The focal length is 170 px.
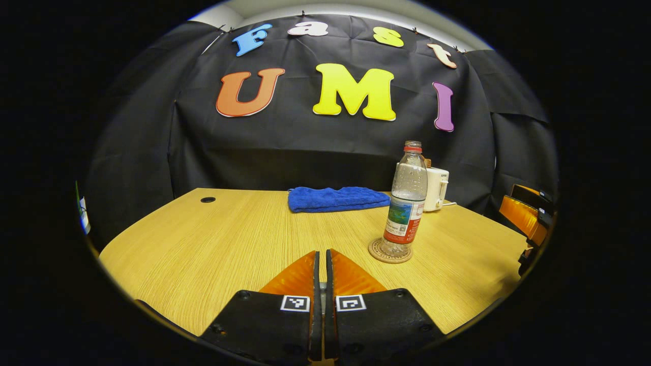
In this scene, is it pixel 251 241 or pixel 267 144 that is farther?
pixel 267 144

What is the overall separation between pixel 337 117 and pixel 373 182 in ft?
1.06

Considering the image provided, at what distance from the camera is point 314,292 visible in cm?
8.0

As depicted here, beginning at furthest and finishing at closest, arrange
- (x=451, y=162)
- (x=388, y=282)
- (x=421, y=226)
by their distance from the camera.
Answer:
(x=451, y=162)
(x=421, y=226)
(x=388, y=282)

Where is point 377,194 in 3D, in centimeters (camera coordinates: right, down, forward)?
(18.6, 3.9, 53.8)

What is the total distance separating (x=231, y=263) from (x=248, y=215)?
19.8 cm

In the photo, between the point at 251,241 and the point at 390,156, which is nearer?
the point at 251,241

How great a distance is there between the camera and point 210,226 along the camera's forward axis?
29.0 cm

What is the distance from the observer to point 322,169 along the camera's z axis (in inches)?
23.76

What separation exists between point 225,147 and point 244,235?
0.44 m

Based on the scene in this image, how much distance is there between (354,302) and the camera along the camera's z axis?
6.2cm

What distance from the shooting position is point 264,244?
0.882 feet

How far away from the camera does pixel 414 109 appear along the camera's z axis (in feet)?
1.82

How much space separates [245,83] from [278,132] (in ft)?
1.09

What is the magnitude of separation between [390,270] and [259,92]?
0.76 meters

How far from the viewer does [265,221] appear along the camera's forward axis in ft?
1.19

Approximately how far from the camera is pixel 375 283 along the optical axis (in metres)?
0.09

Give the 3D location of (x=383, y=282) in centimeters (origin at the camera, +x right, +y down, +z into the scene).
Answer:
(8.8, 16.0, 18.4)

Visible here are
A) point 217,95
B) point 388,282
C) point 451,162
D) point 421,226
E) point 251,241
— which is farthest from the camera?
point 451,162

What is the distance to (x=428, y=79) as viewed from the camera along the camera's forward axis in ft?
1.68

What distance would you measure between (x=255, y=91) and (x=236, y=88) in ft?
0.32

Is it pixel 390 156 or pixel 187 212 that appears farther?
pixel 390 156

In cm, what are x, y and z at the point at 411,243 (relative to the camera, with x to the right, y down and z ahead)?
(15.8, 11.9, 24.5)
